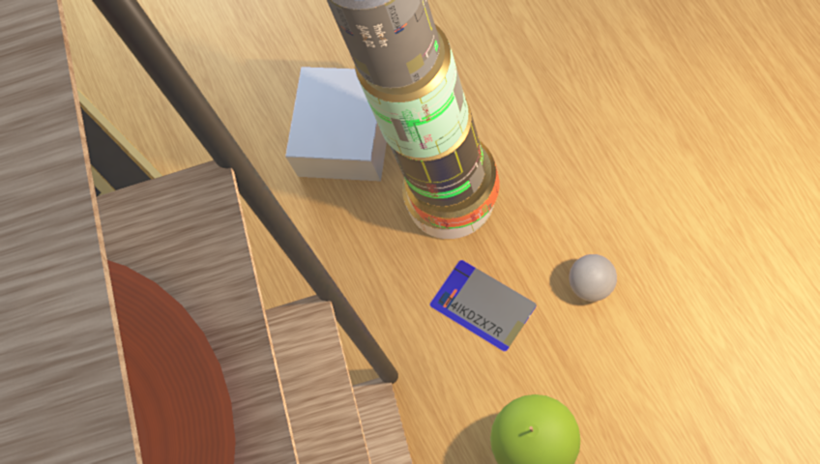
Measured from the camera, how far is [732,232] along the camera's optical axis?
1.17 metres

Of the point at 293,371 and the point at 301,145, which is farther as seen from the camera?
the point at 301,145

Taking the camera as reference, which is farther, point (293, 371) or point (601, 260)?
point (601, 260)

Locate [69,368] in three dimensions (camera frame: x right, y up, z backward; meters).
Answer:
(-0.113, -0.045, -0.426)

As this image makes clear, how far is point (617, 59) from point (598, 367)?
311mm

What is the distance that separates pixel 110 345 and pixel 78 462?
39 millimetres

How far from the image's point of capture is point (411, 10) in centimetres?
87.2

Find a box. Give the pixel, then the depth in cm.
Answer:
[334, 128], 122.5 cm

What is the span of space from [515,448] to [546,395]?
60 millimetres

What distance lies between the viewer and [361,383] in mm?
1177

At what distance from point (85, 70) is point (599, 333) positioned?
0.61 m

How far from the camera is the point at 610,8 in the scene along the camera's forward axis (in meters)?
1.28

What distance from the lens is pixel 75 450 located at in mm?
416

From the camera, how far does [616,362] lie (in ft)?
3.77

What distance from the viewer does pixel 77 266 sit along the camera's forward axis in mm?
439

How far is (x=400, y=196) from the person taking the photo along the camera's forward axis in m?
1.24

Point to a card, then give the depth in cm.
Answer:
[483,305], 118.8 cm

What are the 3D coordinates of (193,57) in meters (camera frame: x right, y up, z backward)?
(-0.225, 0.182, -1.339)

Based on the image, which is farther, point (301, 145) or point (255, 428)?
point (301, 145)
